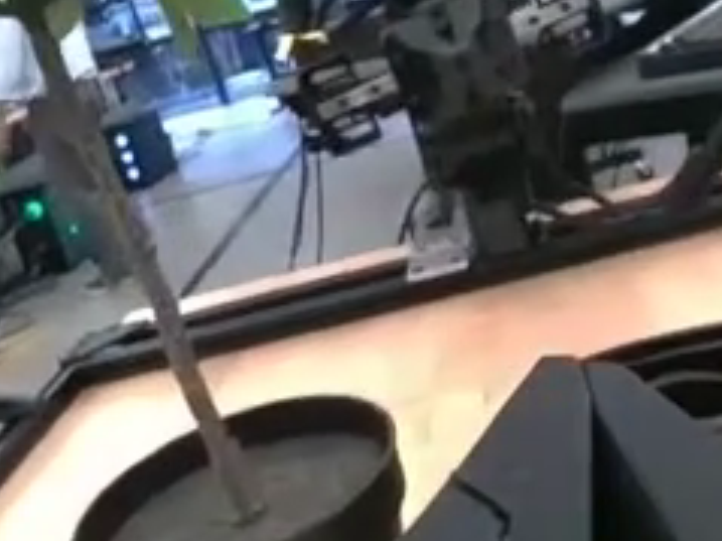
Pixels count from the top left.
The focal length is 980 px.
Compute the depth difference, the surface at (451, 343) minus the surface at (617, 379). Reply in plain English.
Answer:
The additional distance from the camera to the surface at (451, 343), beyond the surface at (617, 379), is 60 centimeters.
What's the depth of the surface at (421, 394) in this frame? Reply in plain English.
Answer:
The picture puts the surface at (421, 394) at a depth of 63 centimeters.
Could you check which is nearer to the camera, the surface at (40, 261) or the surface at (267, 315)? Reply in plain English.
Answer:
Looking at the surface at (40, 261) and the surface at (267, 315), what sits nearer the lens is the surface at (267, 315).
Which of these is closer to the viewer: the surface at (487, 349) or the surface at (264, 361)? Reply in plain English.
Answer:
When the surface at (487, 349) and the surface at (264, 361) are compared by distance to the camera, the closer is the surface at (487, 349).
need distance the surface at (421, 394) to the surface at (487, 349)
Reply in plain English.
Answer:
The actual distance between the surface at (421, 394) and the surface at (487, 349) is close to 6 centimeters.
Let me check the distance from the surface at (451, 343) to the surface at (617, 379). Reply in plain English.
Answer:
Measured in 3D, the distance from the surface at (451, 343) to the surface at (617, 379) is 60 centimeters.
